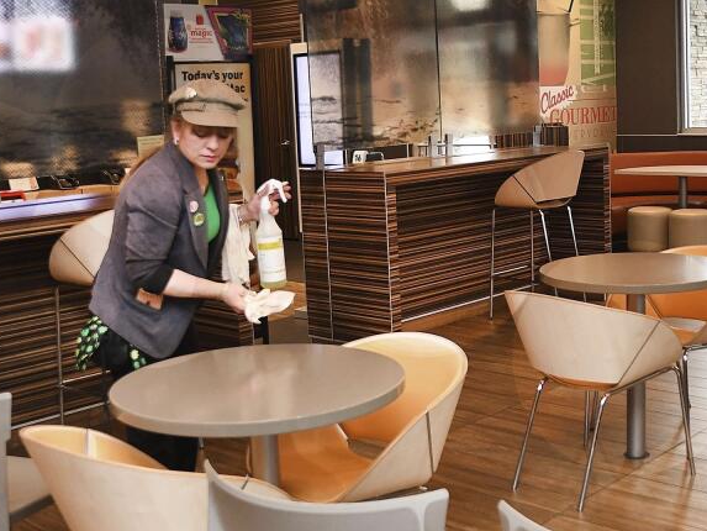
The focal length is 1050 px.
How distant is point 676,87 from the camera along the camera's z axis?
37.8 feet

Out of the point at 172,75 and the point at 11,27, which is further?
the point at 172,75

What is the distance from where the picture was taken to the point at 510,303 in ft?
13.9

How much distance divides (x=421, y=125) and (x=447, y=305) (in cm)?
140

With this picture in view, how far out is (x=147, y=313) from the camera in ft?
11.6

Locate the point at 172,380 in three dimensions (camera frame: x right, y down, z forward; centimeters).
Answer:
(-51, 33, 306)

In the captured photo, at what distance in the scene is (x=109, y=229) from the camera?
16.8ft

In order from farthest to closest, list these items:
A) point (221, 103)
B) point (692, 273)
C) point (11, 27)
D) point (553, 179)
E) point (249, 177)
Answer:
point (249, 177), point (553, 179), point (11, 27), point (692, 273), point (221, 103)

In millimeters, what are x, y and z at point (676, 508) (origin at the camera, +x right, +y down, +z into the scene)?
(1257, 944, 4004)

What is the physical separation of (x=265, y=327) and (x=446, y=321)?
194 centimetres

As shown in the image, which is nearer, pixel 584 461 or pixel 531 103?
pixel 584 461

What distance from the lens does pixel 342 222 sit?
22.8 feet

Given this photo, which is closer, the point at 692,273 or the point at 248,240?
the point at 248,240

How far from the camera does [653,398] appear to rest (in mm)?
5497

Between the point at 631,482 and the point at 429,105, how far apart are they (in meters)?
4.40

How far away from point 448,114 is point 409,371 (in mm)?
5086

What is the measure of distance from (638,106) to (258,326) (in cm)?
689

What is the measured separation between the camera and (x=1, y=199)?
6.38 m

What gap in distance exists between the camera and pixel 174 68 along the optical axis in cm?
1067

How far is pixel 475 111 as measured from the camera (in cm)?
855

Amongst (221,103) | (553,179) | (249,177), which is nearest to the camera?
(221,103)

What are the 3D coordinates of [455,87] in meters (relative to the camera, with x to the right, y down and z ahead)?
(0.82, -1.43, 8.35)

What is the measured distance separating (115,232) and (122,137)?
10.4 ft
